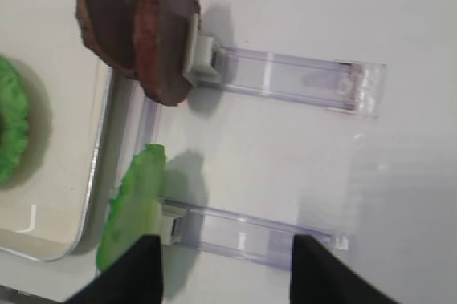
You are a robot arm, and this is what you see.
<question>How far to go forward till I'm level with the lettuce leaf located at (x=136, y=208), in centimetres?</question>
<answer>about 11.0cm</answer>
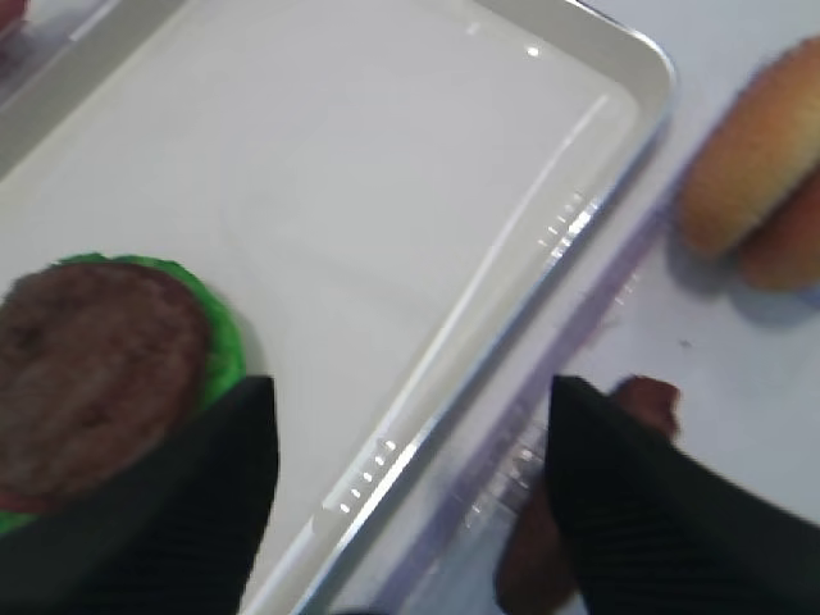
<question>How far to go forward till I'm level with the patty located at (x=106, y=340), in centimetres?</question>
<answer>about 10.9cm</answer>
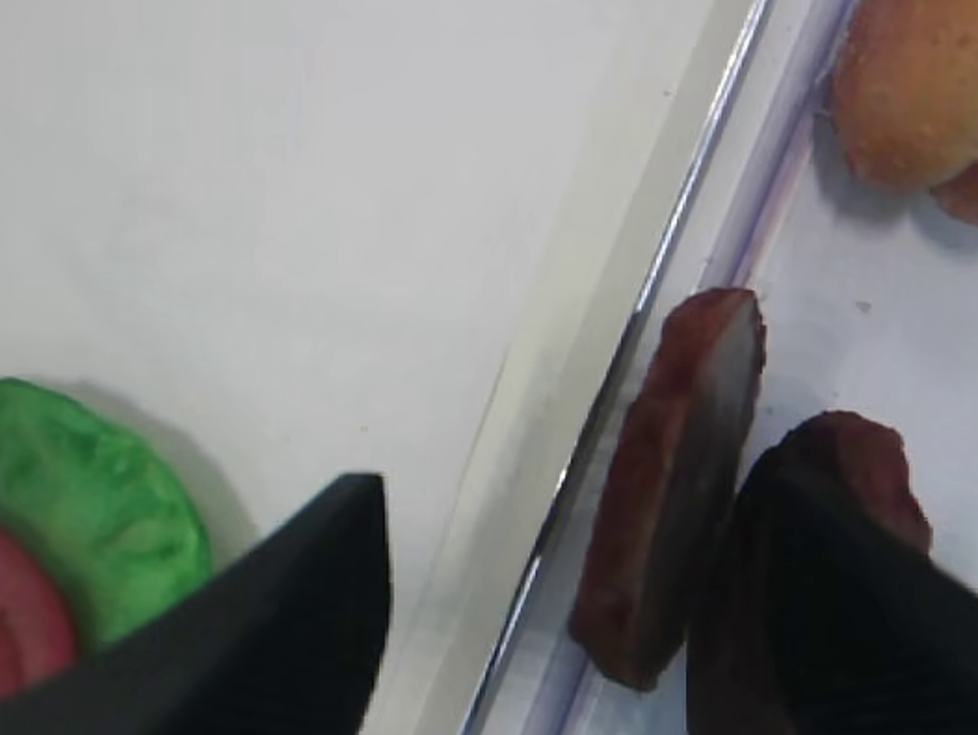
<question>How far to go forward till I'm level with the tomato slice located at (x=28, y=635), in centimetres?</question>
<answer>about 6.1cm</answer>
